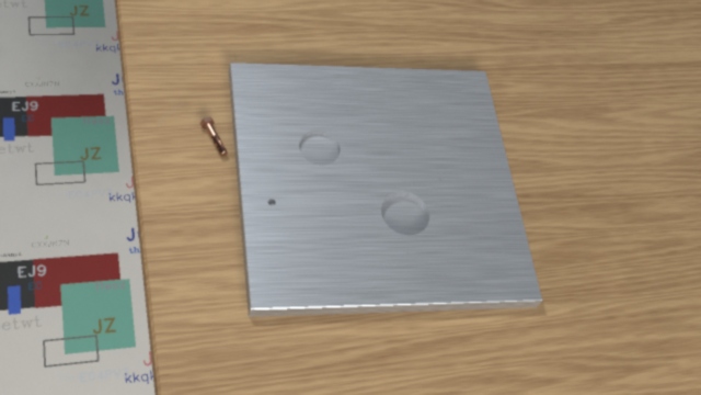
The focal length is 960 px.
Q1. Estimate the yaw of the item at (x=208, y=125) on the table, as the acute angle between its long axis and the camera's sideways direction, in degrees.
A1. About 61 degrees

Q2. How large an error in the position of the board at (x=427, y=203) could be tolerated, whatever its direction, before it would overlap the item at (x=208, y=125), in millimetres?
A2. About 6 mm

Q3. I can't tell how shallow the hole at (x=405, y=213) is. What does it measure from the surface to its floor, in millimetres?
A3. About 8 mm

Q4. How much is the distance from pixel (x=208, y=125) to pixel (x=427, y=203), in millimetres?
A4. About 174 mm

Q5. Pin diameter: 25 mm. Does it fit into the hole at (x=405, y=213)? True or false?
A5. True

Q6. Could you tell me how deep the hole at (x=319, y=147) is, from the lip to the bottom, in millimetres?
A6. About 5 mm

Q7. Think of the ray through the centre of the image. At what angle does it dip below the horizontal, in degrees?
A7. About 56 degrees

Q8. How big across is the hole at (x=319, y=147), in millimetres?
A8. About 31 mm

